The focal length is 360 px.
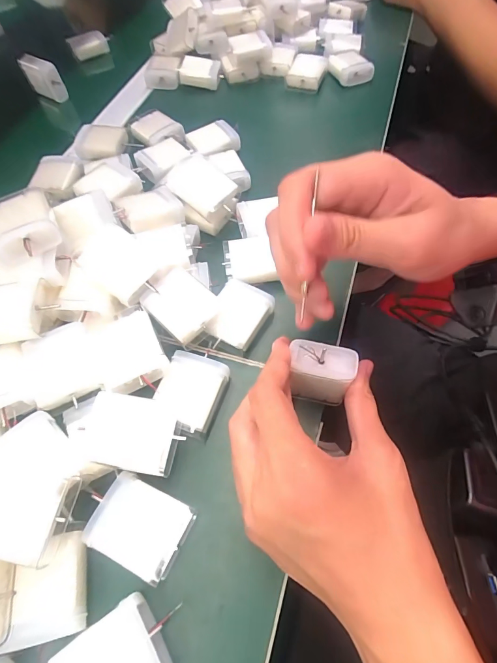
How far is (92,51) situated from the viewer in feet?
1.77

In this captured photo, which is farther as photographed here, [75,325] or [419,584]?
[75,325]

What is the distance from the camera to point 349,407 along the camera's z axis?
0.707 feet

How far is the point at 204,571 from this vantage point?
207 millimetres

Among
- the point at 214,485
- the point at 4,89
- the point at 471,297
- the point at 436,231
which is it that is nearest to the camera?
the point at 436,231

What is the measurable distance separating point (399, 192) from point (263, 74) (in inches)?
15.34

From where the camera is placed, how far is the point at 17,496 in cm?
19.0

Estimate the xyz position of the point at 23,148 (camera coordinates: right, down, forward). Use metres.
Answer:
(-0.670, -0.544, 1.077)

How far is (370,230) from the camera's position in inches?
7.13

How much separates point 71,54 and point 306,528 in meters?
0.69

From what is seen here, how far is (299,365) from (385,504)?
8.3cm

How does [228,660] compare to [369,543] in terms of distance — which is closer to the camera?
[369,543]

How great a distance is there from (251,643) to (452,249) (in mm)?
233

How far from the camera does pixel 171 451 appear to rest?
0.697 ft

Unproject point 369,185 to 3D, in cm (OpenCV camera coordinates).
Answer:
(6.1, -7.4, 18.3)

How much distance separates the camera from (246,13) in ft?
1.55

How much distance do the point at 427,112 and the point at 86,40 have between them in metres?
0.54

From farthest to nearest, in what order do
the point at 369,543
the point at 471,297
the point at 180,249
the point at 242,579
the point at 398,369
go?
1. the point at 398,369
2. the point at 180,249
3. the point at 471,297
4. the point at 242,579
5. the point at 369,543

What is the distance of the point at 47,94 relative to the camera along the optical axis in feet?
1.58

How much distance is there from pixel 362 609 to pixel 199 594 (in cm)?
8.9

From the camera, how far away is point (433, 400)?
407mm

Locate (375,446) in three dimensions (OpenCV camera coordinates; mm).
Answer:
(69, 62, 196)

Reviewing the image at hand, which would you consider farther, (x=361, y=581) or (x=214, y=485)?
(x=214, y=485)
